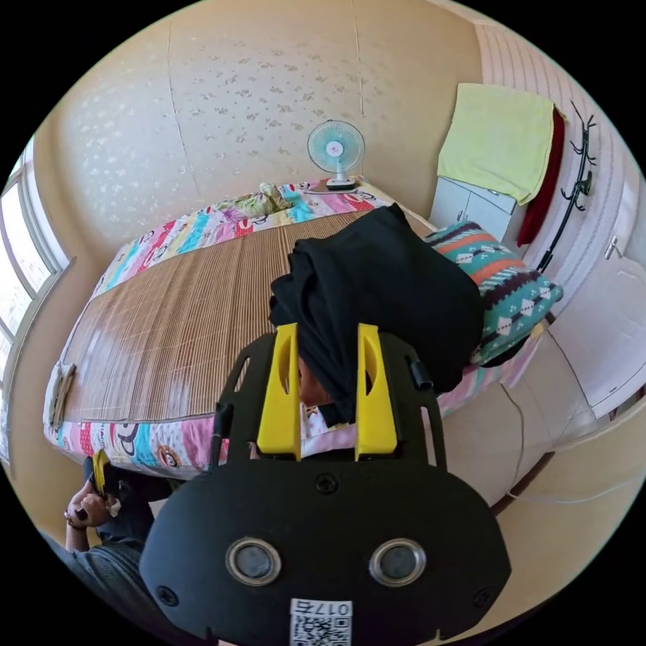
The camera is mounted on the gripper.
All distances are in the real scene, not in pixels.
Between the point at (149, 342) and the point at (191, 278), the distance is 32.4 cm.
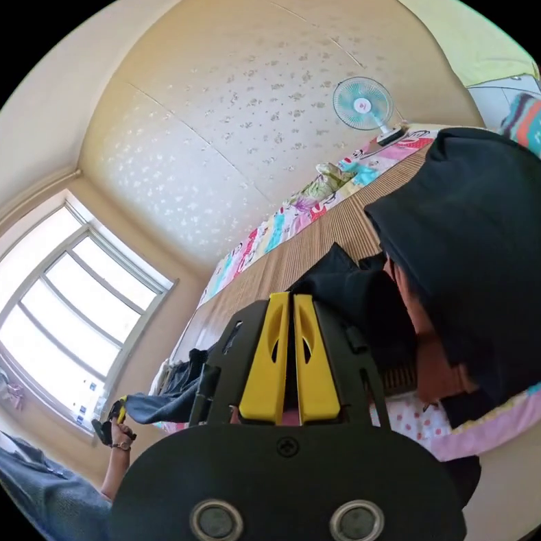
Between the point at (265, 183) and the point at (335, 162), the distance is 64.5 cm.
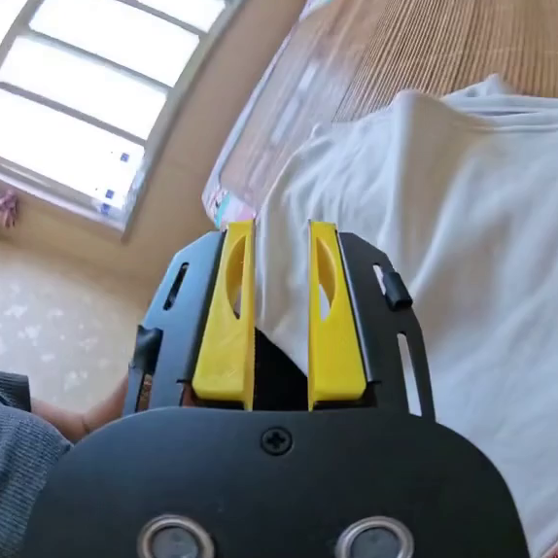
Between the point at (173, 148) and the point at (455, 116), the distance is 165.4 cm.
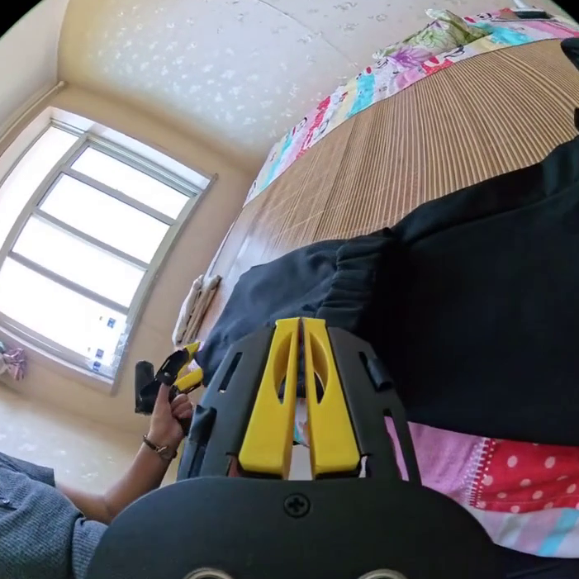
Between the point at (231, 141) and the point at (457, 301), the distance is 236.5 cm.
